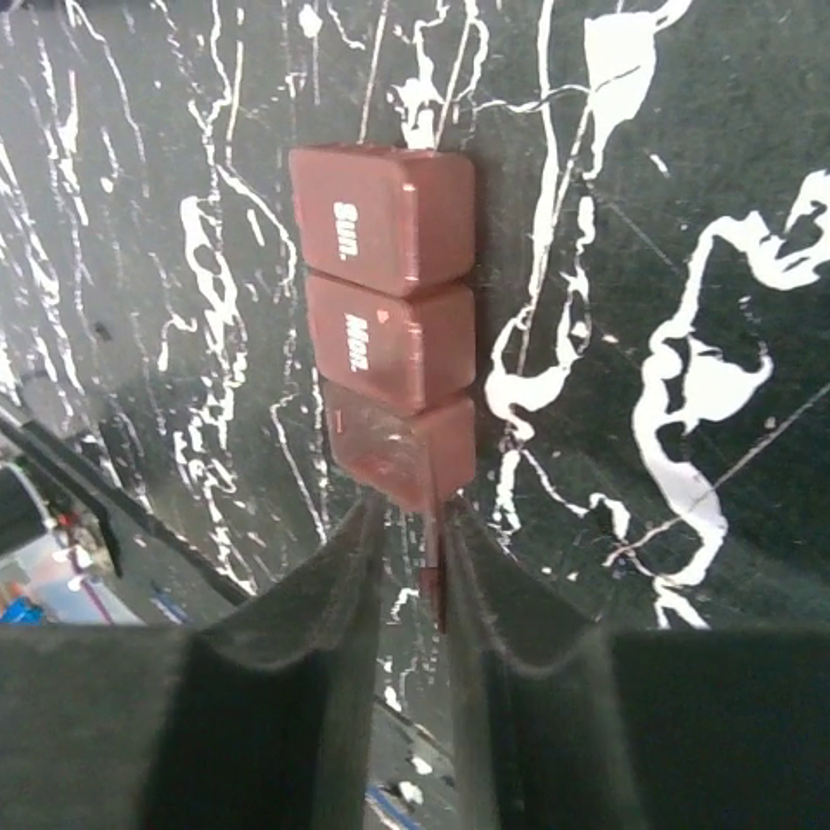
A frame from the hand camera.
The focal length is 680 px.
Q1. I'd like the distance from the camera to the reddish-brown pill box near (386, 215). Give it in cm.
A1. approx. 13.7 centimeters

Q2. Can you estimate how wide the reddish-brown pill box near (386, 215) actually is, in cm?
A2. approx. 2.9 centimeters

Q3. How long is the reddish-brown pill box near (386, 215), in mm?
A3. approx. 41 millimeters

